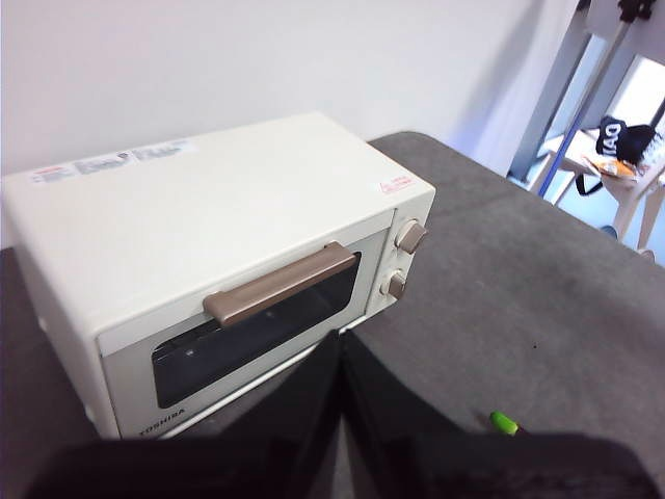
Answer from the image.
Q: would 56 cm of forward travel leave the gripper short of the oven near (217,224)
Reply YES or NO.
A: NO.
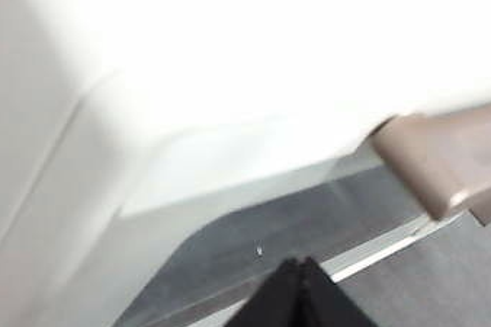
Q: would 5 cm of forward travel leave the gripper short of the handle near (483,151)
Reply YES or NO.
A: YES.
